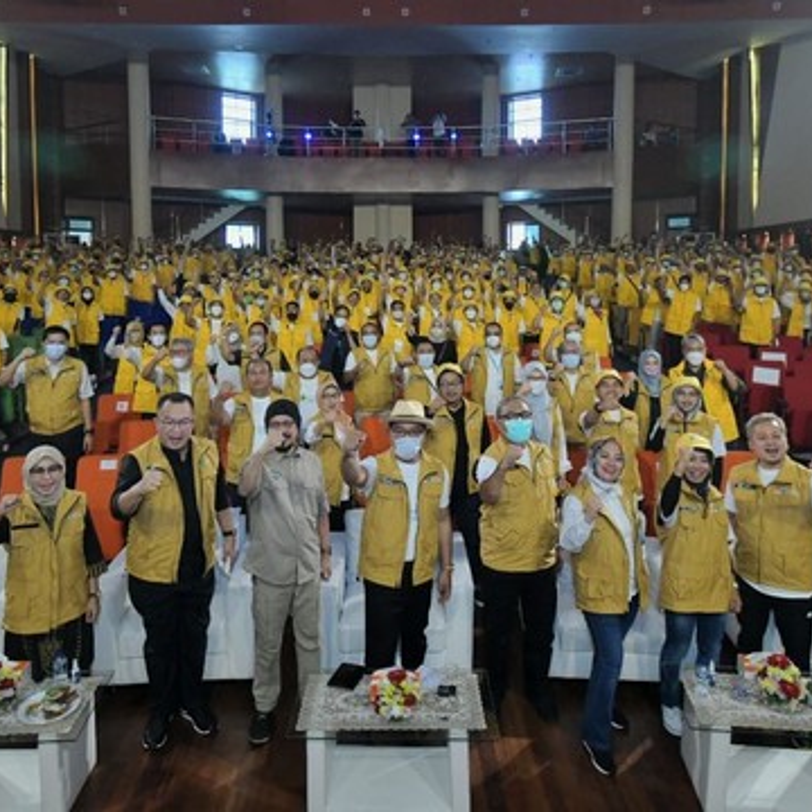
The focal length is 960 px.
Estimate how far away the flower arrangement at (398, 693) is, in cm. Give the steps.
Opposite edges: (367, 693), (422, 693)
Physical size ≈ 22.4 cm
Apparent size = 422 - 367 = 55 px
Distance from the camera = focal length * physical size / apparent size = 960 * 22.4 / 55 = 391.0 cm
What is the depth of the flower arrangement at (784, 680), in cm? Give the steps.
Opposite edges: (781, 653), (781, 705)
Physical size ≈ 21.6 cm
Apparent size = 705 - 653 = 52 px
Distance from the camera = focal length * physical size / apparent size = 960 * 21.6 / 52 = 398.8 cm
